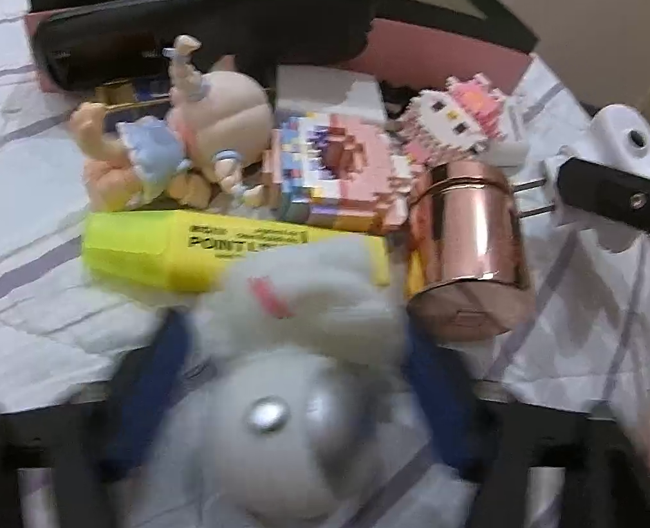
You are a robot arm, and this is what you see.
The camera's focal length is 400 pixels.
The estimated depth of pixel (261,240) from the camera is 4.9 inches.
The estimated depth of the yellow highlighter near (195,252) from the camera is 4.5 inches.
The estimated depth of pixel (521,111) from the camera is 9.5 inches.
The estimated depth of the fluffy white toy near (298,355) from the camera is 3.7 inches.
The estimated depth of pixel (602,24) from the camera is 55.1 inches.
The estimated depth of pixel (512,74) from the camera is 8.2 inches.
